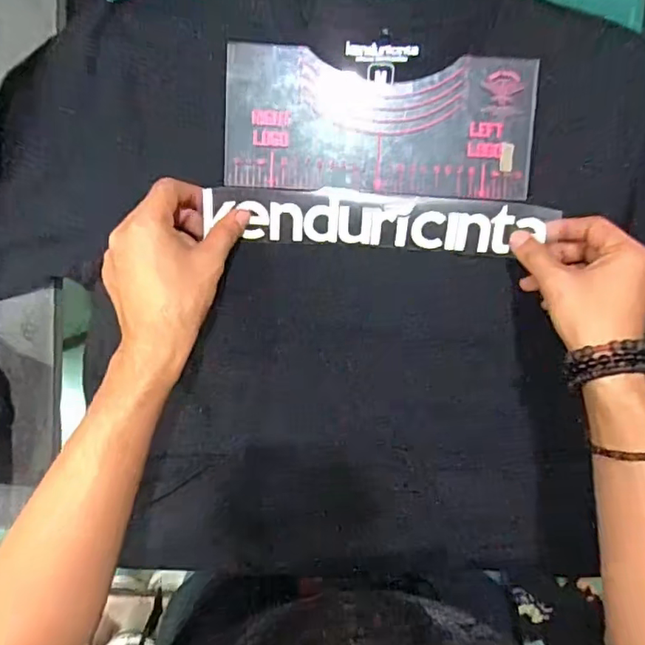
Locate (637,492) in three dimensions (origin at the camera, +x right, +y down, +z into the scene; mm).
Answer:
(204, 110, 353)

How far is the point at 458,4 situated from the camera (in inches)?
18.19

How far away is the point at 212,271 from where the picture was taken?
41.4 cm

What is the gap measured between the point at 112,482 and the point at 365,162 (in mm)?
315

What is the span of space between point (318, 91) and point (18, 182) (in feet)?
0.874

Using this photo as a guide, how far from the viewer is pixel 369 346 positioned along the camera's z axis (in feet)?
1.645

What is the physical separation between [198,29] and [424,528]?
477 millimetres

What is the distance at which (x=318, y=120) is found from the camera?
1.496 ft

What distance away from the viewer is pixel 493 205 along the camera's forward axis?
0.456 m

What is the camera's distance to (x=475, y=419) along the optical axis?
0.495m

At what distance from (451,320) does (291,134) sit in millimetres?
213

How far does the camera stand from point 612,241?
16.30 inches

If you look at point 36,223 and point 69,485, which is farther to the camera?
point 36,223

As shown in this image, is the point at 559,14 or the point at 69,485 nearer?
the point at 69,485

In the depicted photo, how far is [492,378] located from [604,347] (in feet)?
0.418

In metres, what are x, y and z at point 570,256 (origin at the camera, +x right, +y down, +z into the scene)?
(0.206, -0.054, 0.452)

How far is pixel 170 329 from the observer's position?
383 mm

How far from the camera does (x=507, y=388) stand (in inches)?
19.22

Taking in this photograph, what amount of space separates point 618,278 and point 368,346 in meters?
0.210

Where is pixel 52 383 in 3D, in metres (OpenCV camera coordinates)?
(-0.245, 0.056, 0.496)
